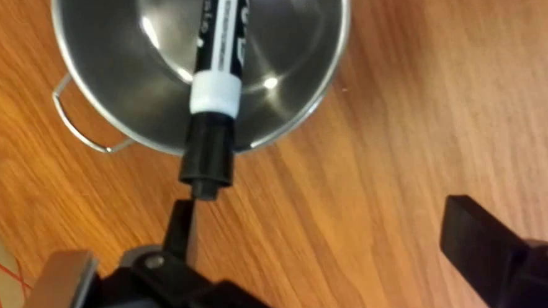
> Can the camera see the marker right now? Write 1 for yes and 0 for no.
1
